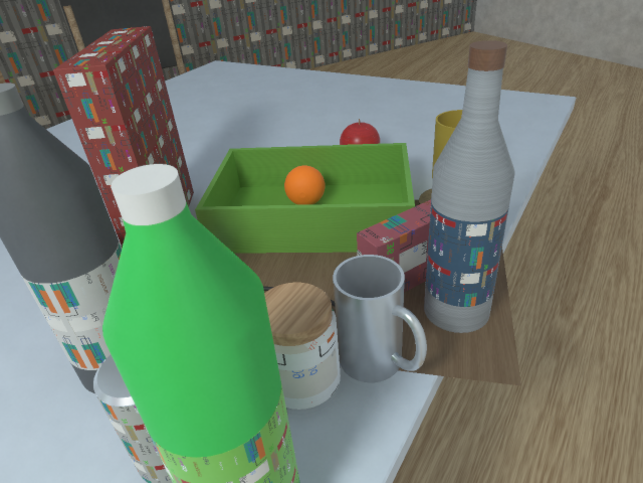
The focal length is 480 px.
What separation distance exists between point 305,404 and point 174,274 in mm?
283

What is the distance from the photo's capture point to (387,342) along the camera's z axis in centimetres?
46.6

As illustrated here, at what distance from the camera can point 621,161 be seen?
2215 millimetres

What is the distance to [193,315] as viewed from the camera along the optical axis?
229 millimetres

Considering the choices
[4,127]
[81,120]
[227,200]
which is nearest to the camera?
[4,127]

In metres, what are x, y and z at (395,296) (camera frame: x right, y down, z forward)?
(0.068, 0.050, 0.438)

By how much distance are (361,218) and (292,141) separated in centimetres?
42.7

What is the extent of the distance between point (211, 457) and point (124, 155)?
17.01 inches

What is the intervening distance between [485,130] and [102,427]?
46.3 cm

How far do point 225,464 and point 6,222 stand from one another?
0.27 metres

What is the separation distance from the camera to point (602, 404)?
3.949ft

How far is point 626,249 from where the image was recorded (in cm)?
169.5

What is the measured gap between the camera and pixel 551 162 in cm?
225.7

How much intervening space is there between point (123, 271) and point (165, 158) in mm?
520

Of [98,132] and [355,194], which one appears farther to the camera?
[355,194]

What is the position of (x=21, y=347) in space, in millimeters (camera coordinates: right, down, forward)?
(-360, 127, 575)

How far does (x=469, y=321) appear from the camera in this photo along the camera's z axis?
1.745 ft

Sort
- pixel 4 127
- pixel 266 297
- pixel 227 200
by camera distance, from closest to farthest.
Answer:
pixel 4 127 → pixel 266 297 → pixel 227 200

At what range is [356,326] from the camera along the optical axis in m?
0.45

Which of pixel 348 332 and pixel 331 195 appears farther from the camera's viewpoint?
pixel 331 195

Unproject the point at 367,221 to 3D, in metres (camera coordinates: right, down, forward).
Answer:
(0.062, -0.027, 0.649)

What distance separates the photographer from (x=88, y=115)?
1.842ft

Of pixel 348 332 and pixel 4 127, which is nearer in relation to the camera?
pixel 4 127
